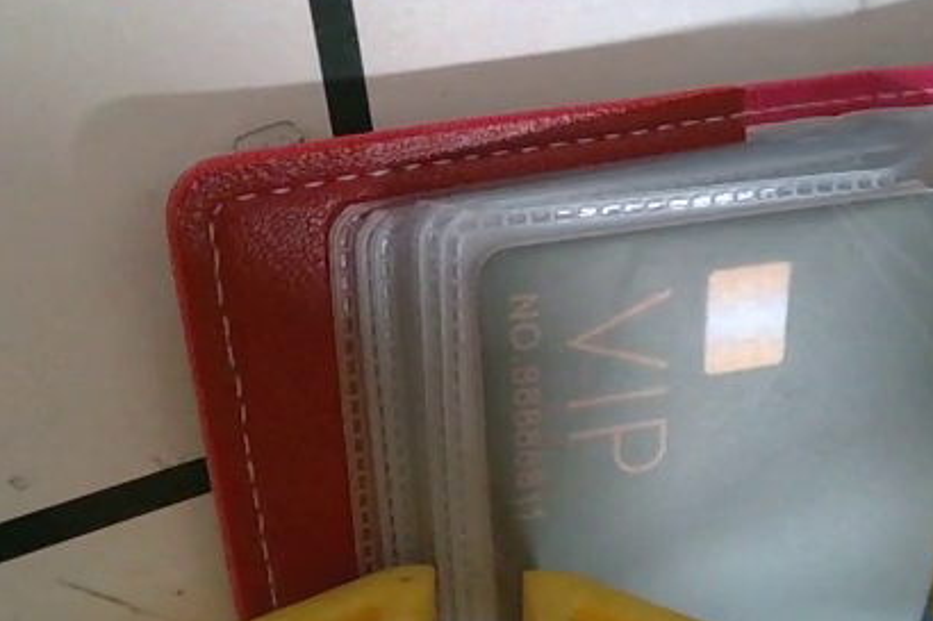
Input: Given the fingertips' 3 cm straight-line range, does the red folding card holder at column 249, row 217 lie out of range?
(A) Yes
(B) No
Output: (A)
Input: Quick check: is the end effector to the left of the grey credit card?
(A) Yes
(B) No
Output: (A)
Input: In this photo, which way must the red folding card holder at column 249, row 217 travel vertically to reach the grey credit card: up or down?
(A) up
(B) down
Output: (B)
